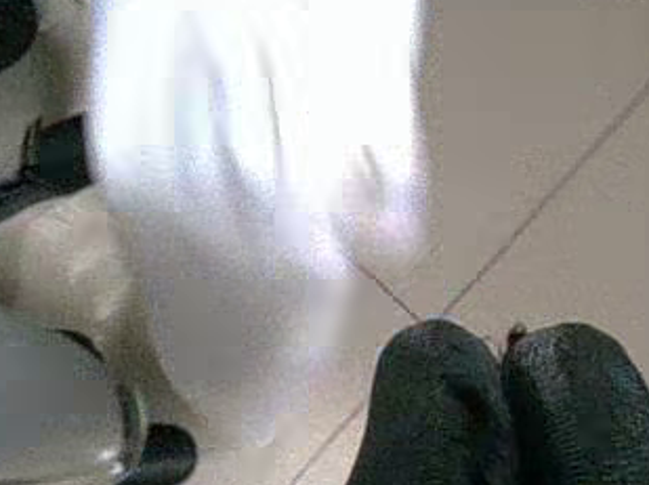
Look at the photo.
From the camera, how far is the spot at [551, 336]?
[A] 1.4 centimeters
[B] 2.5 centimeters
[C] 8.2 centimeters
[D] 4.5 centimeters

[C]

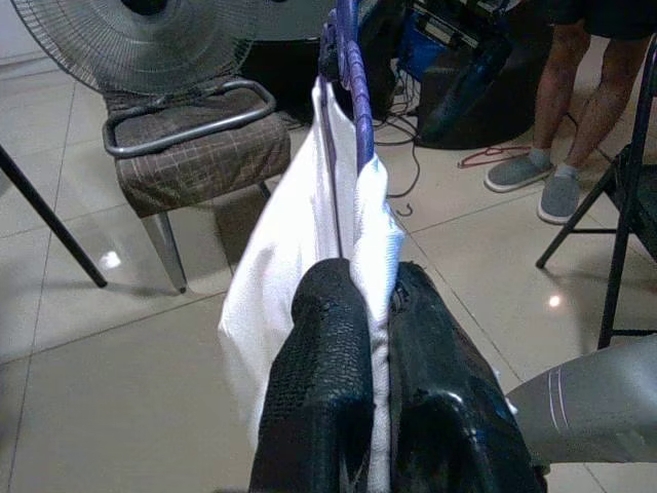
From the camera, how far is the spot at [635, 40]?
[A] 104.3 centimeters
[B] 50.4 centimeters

[A]

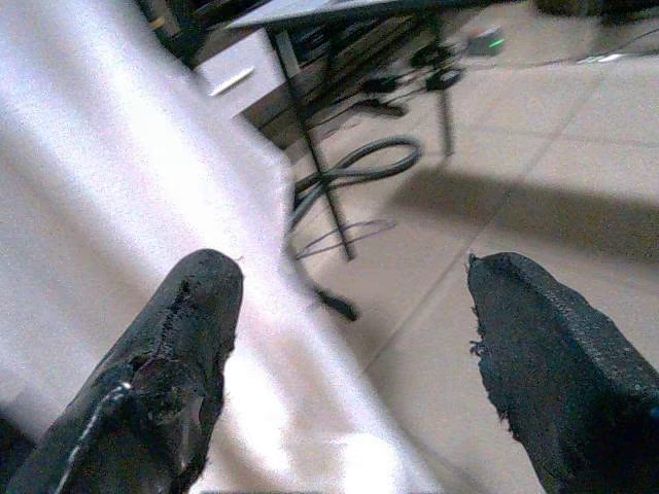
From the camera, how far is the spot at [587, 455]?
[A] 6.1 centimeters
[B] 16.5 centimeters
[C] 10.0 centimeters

[A]

